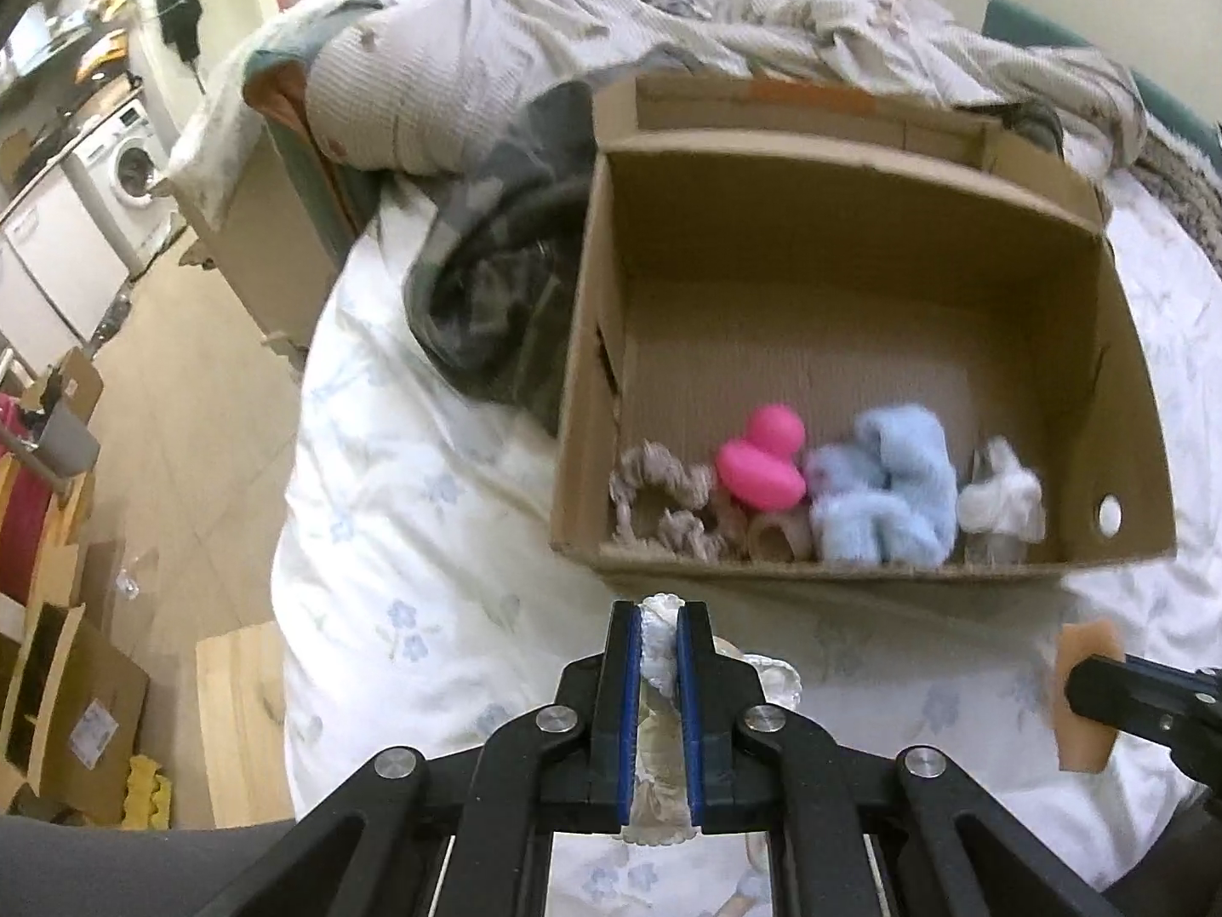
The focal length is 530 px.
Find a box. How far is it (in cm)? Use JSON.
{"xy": [835, 254], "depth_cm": 26.7}
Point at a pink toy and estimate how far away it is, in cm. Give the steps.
Location: (755, 465)
Endpoints: (736, 498), (803, 428)
Size in the image = sqrt((803 - 736)**2 + (498 - 428)**2) = 97 px
Physical size ~ 4.6 cm
Depth = focal length * physical size / size in the image = 530 * 4.6 / 97 = 25.1 cm
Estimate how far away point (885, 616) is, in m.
0.235
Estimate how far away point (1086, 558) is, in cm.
22.4
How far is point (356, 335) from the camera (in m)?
0.344
